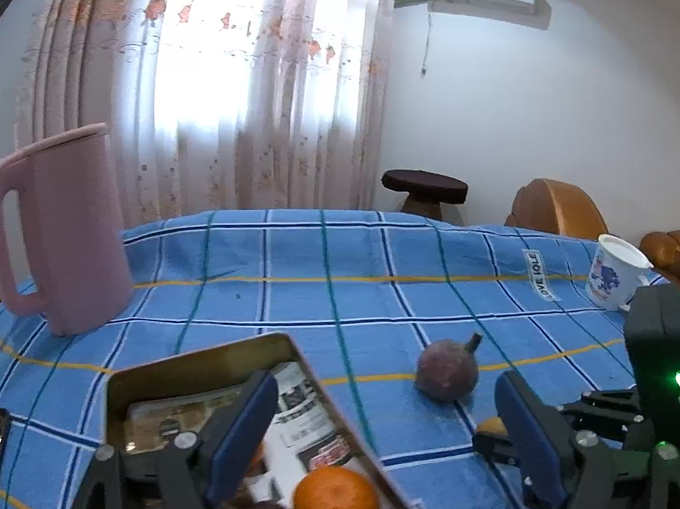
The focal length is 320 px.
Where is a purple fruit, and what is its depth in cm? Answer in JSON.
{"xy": [446, 366], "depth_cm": 22.5}
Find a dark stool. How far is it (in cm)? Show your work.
Position in the image: (429, 190)
Opposite edges: (382, 184), (463, 202)
Size in pixels = sqrt((463 - 382)^2 + (202 - 184)^2) = 83 px
Real size: about 56.0 cm
Distance from the camera = focal length * real size / size in pixels = 320 * 56.0 / 83 = 215.9 cm
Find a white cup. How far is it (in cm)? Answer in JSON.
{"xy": [619, 264], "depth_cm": 37.1}
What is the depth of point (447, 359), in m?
0.227
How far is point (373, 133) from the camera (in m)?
2.227
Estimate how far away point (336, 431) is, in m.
0.192
